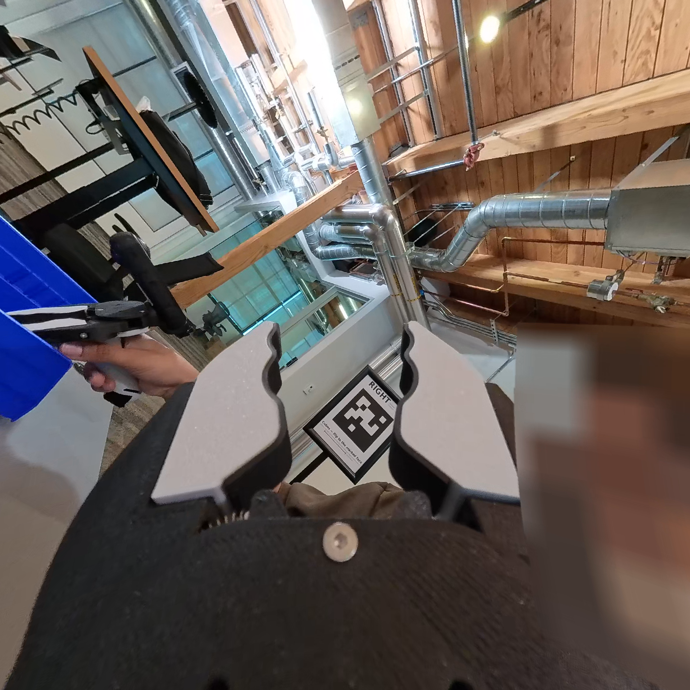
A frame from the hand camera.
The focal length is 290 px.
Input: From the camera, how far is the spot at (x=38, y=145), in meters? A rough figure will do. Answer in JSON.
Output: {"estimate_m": 4.7}
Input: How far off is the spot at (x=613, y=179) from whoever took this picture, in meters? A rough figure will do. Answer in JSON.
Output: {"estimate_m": 2.0}
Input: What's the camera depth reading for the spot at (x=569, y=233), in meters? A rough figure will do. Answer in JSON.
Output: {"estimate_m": 2.4}
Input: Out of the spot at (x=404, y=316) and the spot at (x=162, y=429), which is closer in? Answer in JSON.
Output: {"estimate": "spot at (x=162, y=429)"}
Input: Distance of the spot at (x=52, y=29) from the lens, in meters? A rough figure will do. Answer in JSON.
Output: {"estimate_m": 4.3}
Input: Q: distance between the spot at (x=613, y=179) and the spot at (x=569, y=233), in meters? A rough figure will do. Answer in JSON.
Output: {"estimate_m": 0.5}
